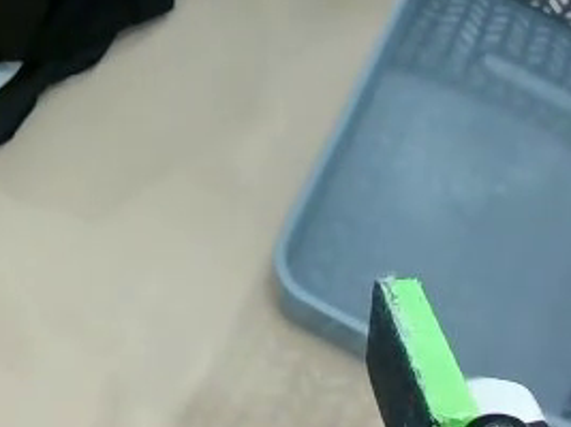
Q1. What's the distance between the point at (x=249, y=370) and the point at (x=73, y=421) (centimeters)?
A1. Close to 10.9 centimeters.

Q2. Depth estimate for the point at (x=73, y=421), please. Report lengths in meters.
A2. Estimated at 0.445 meters.

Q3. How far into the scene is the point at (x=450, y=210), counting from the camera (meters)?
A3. 0.499 meters from the camera.

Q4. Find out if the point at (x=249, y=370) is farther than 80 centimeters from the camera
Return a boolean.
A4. false

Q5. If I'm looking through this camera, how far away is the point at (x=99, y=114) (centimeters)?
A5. The depth is 49.7 centimeters.

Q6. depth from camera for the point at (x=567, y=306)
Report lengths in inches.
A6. Around 19.3 inches.

